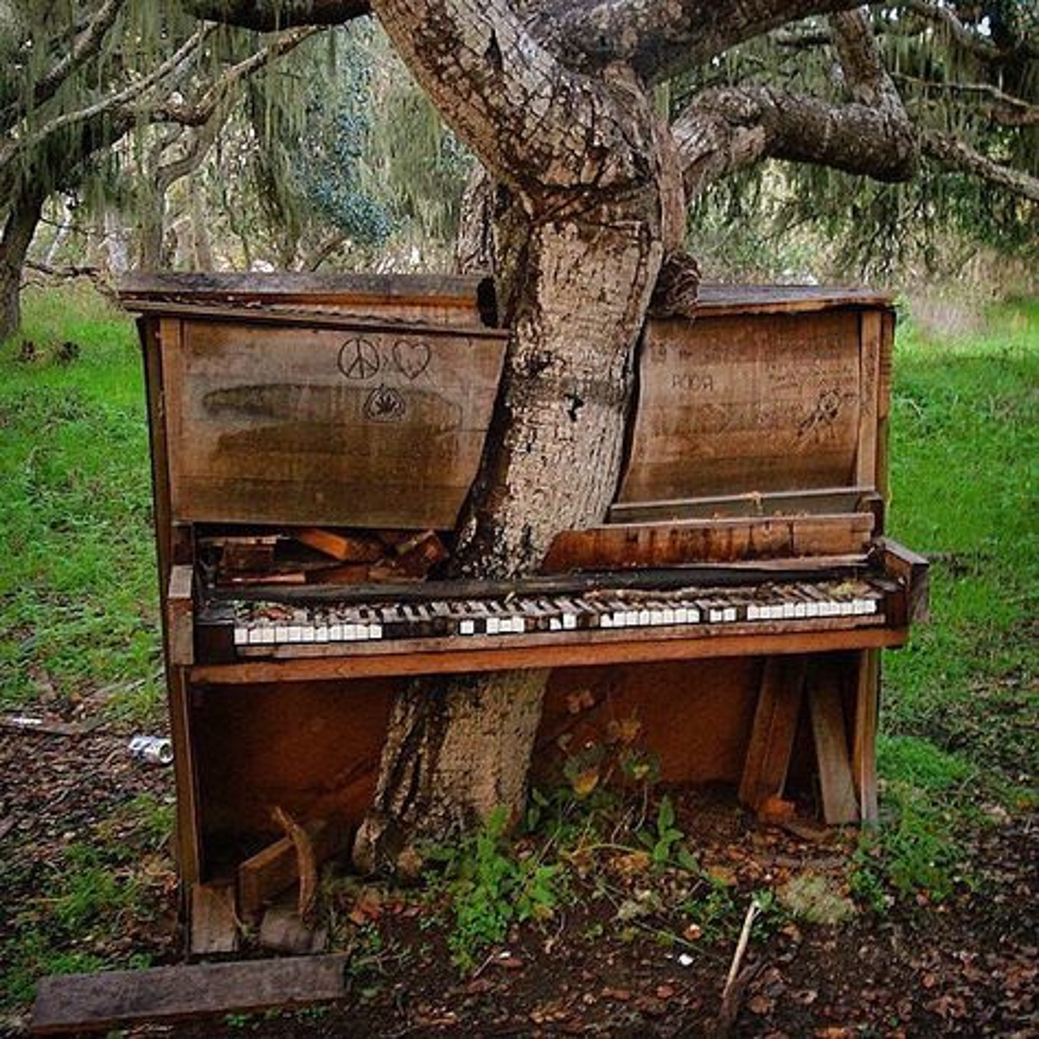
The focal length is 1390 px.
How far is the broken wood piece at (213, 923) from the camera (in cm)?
405.9
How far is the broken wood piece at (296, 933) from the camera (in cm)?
405.9
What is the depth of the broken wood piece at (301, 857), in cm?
419.9
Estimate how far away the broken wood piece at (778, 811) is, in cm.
470.9
